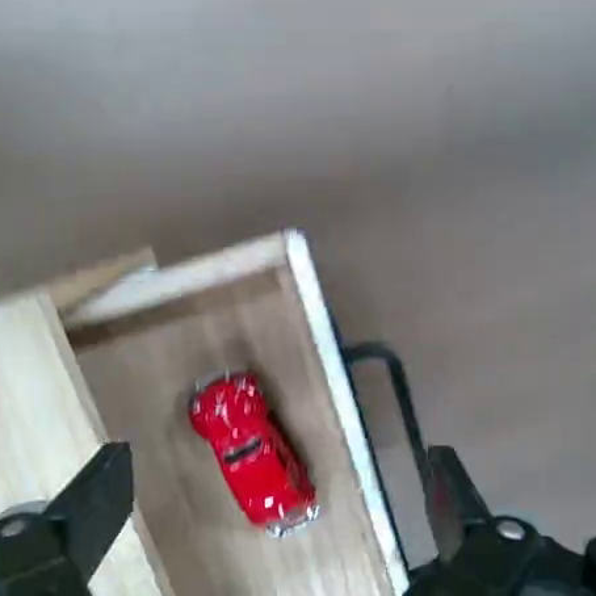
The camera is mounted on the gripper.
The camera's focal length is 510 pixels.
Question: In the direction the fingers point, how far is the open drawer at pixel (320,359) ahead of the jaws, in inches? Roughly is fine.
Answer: 5 in

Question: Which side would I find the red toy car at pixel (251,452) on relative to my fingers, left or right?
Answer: left

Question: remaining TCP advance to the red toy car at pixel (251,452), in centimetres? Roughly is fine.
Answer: 16 cm

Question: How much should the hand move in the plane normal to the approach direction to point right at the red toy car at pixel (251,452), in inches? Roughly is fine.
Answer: 1 in left, 3 in down

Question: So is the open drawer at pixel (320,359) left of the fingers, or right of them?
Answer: right

